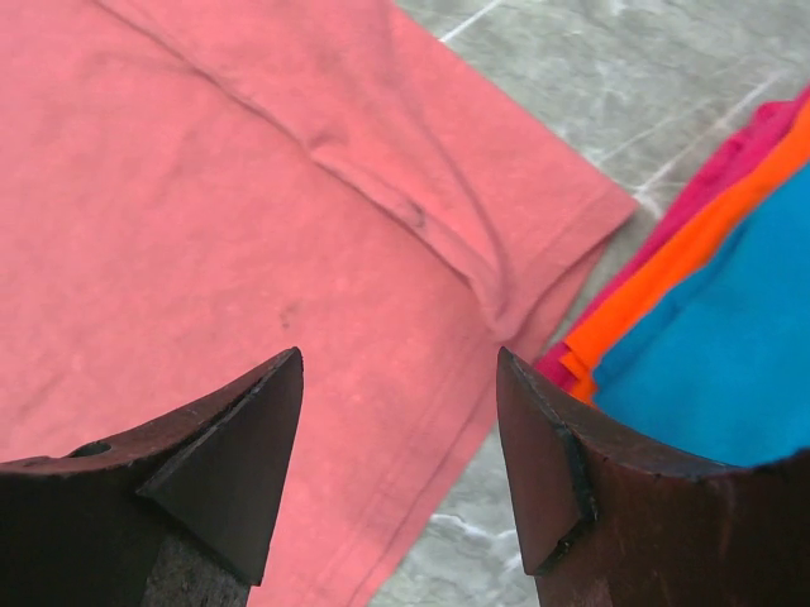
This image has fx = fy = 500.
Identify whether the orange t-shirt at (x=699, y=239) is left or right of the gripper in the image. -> right
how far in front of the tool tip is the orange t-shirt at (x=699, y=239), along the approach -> 8.0 centimetres
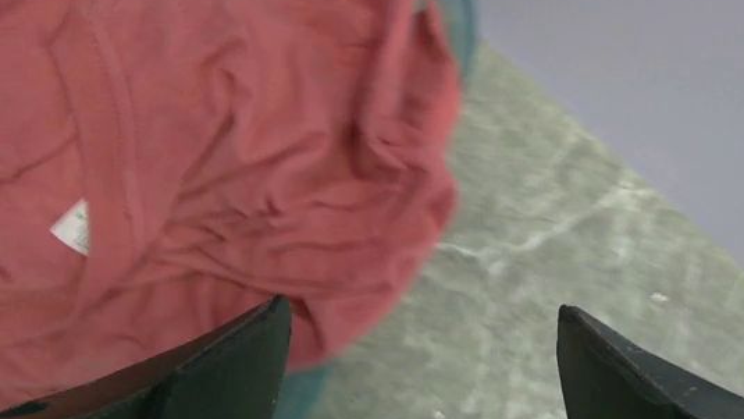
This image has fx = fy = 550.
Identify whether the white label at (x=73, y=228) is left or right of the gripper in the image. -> left
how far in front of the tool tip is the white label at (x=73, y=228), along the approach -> 7.0 centimetres
